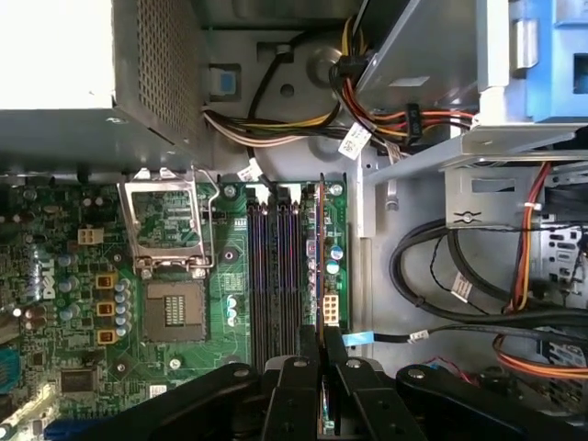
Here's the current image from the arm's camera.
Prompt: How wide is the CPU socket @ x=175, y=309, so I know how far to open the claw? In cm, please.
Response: 4.0 centimetres

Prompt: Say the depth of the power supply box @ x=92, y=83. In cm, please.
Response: 10.2 centimetres

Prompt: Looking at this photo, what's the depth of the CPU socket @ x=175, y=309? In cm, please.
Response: 24.4 centimetres

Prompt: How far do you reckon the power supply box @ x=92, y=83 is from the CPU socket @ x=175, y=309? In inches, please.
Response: 6.8 inches

